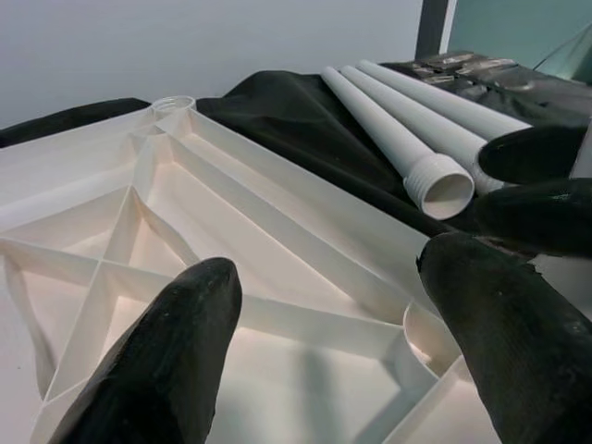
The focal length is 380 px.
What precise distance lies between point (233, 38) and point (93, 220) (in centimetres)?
36.6

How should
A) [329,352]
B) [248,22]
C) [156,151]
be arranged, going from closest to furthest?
[329,352], [156,151], [248,22]

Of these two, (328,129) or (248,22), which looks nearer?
(328,129)

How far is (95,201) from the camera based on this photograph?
0.895ft

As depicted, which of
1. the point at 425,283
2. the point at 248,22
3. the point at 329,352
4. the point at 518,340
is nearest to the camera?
the point at 518,340

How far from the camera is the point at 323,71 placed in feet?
1.783

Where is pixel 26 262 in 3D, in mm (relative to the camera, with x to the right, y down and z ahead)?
(-170, 26, 232)

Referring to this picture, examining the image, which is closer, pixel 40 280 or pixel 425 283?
pixel 425 283

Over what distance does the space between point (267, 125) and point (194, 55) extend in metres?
0.198

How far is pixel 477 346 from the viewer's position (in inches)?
2.99

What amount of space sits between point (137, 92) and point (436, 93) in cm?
38.3

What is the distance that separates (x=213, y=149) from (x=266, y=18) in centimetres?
28.0

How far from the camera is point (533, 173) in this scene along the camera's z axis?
175 millimetres

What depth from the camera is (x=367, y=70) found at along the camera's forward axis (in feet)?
1.783

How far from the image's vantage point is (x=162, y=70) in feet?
1.657

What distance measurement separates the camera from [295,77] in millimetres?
527

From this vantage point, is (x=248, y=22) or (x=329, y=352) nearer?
(x=329, y=352)

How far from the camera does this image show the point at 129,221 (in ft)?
0.871

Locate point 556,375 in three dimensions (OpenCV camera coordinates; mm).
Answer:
(39, 24, 57)

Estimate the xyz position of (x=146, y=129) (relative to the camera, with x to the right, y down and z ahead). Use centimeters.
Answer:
(-14.7, -8.7, 35.9)

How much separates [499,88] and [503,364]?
21.43 inches

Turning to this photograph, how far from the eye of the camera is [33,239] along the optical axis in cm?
25.3

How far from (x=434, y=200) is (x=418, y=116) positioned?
0.444 feet
